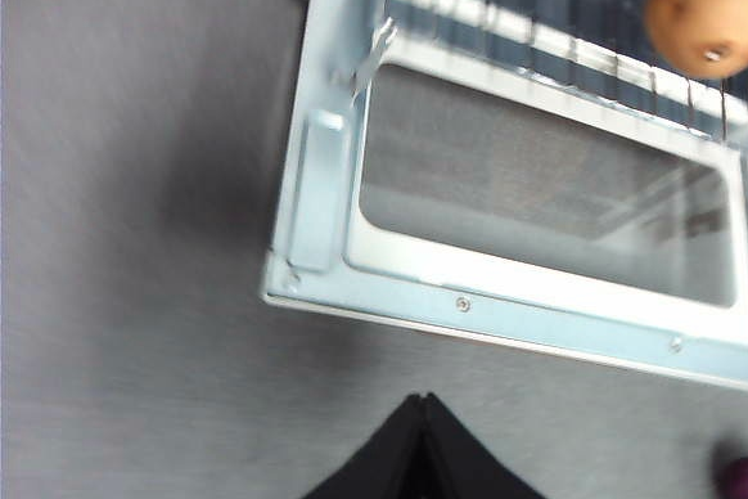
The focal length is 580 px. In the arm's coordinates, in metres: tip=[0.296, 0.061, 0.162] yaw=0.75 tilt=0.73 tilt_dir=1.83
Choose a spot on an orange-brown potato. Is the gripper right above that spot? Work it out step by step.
Orange-brown potato: at (710, 31)
Going straight down, the gripper lands at: (290, 450)
Error right in the image ≈ 0.145 m
Error up in the image ≈ 0.169 m
Image right, in the arm's axes = (cos(yaw), sin(yaw)) = (cos(0.75), sin(0.75)) = (0.732, 0.682)
Image up, in the arm's axes = (-sin(yaw), cos(yaw)) = (-0.682, 0.732)
Move = error right · image right + error up · image up = 0.145 · (0.732, 0.682) + 0.169 · (-0.682, 0.732) = (-0.009, 0.223) m
Target = tip + move = (0.296, 0.061) + (-0.009, 0.223) = (0.287, 0.284) m
Length of the move = √((-0.009)² + 0.223²) = 0.223 m
Lined up (within 0.02 m)? 0.223 ≥ 0.02, so no
